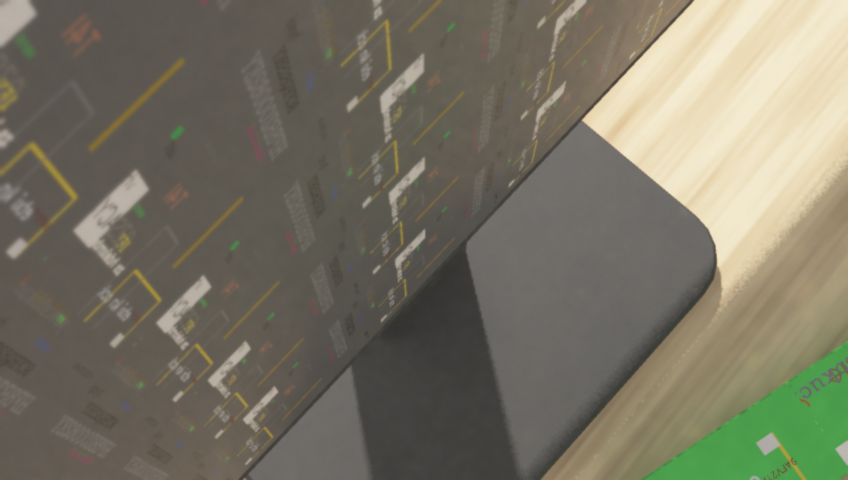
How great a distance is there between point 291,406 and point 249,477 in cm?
11.0

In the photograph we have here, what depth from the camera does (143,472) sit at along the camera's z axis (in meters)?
0.376

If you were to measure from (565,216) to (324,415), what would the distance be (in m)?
0.139

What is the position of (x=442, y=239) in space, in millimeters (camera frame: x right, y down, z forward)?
(7, 0, 484)

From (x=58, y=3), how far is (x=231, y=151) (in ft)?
0.284

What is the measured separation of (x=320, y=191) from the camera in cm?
32.2

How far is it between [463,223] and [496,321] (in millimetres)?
109

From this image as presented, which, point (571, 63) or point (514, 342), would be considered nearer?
point (571, 63)

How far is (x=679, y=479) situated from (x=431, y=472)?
10.4 centimetres

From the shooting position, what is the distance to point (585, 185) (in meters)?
0.611

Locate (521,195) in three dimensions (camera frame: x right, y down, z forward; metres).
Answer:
(0.044, -0.020, 0.609)

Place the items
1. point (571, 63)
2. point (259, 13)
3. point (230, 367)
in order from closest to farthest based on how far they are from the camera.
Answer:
point (259, 13) < point (230, 367) < point (571, 63)

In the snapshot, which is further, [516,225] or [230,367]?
[516,225]

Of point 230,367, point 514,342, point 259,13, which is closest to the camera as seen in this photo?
point 259,13

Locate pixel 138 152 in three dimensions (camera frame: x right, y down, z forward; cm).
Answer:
(-4.7, -1.4, 22.4)

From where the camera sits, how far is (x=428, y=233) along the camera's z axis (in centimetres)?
45.7

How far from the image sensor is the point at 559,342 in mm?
591

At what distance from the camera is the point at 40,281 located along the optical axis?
22.9 centimetres

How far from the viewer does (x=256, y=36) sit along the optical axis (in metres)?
0.229

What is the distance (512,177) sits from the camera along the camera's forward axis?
508mm

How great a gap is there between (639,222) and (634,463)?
106 mm

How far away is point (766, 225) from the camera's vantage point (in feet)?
2.020
